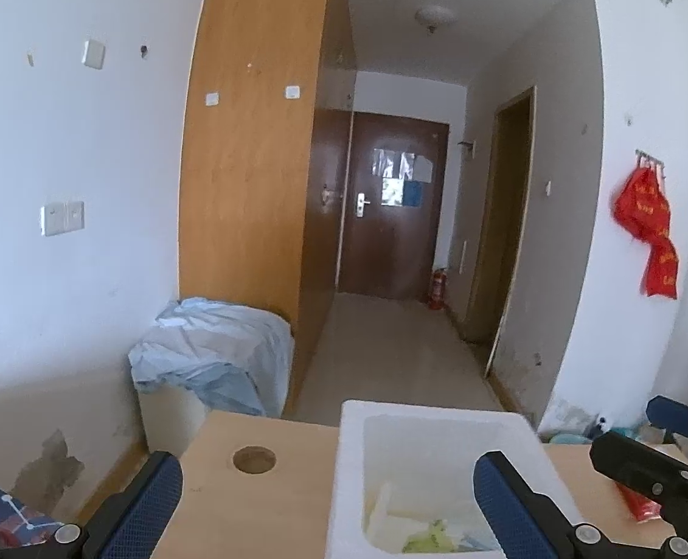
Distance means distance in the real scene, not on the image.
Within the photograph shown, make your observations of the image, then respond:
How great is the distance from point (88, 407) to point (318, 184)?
1.43 metres

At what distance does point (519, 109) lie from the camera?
2.31m

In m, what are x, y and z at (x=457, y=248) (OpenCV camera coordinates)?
(1.146, -0.341, 3.703)

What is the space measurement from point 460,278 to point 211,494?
331.9 centimetres

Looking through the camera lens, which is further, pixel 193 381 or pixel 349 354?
pixel 349 354

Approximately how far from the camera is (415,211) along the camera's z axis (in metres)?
3.96

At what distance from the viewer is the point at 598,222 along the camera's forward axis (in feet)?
4.52

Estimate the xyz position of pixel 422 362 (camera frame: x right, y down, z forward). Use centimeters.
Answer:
(56.4, 57.8, 258.9)

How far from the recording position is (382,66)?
3.47 meters

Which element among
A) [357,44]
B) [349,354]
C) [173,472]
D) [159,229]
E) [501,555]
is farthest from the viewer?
[357,44]

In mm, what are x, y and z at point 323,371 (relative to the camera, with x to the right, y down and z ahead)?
(-128, 573, 2279)

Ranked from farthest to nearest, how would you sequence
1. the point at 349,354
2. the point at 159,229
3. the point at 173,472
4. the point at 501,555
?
the point at 349,354, the point at 159,229, the point at 501,555, the point at 173,472

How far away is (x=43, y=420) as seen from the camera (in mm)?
752

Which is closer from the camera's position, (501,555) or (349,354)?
(501,555)

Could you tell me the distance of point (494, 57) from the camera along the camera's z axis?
8.715 feet

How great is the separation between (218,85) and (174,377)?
1.25 meters

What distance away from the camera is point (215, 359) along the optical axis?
121.2 cm

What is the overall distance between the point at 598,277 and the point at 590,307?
14.3cm

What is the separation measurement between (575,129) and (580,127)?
0.149 ft

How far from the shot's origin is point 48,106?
69.7 centimetres

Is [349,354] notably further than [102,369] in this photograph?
Yes

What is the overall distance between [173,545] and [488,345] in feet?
9.50

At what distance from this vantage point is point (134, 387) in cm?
128.0
